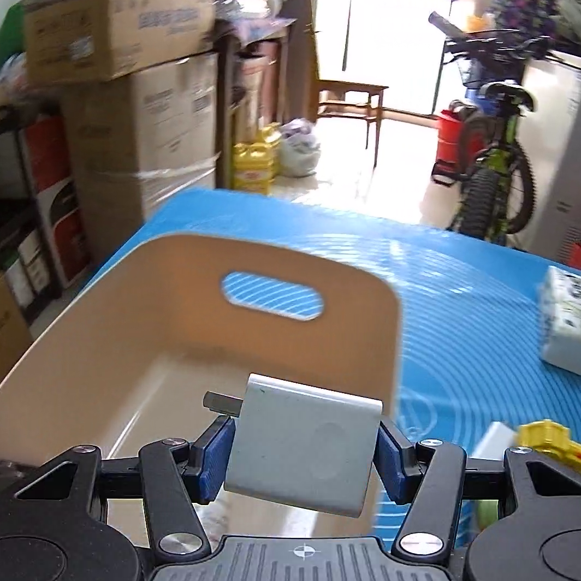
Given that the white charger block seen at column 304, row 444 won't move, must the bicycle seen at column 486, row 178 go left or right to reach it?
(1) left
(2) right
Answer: 1
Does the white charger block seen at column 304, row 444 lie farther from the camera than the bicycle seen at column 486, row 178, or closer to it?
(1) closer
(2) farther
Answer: 1
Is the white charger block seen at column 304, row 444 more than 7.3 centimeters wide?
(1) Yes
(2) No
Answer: 2
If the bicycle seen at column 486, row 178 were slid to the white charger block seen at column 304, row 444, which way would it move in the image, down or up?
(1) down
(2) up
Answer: 1
